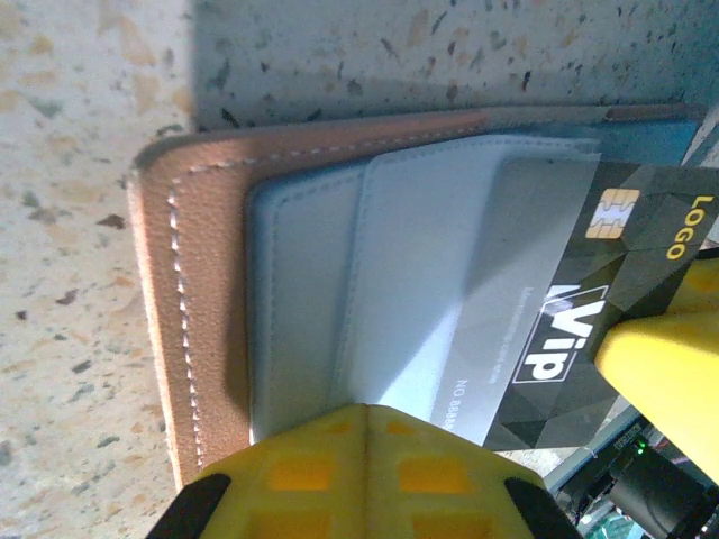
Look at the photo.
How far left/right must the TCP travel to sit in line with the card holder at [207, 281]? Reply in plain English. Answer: 0.022 metres left.
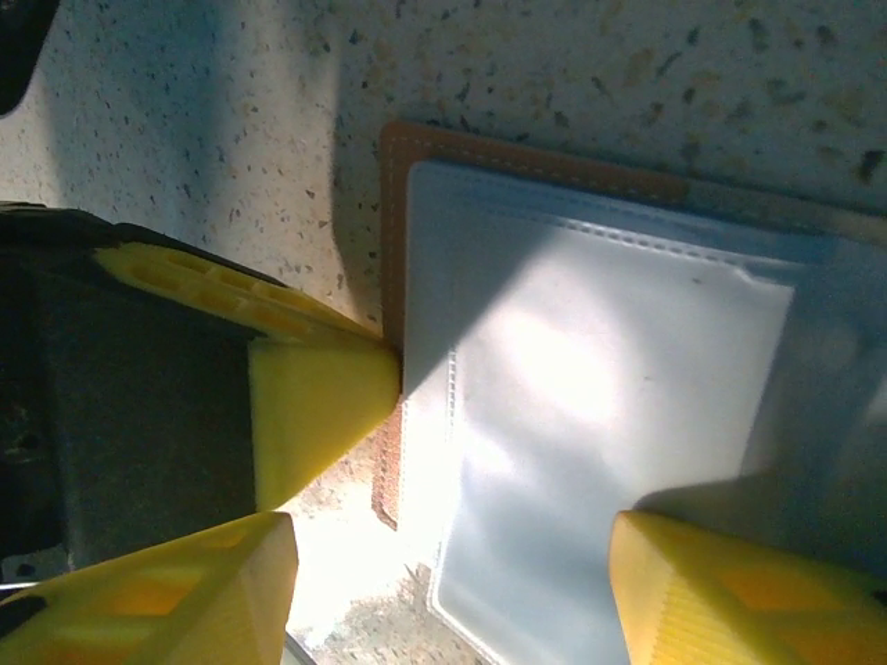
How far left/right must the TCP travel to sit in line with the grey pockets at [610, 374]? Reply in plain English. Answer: 0.024 metres right.
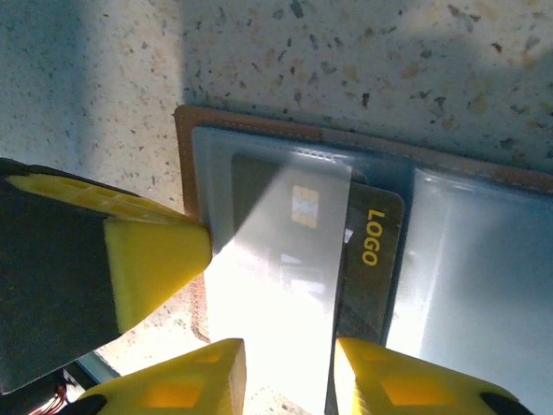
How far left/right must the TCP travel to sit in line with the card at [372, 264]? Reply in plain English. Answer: 0.021 metres right.
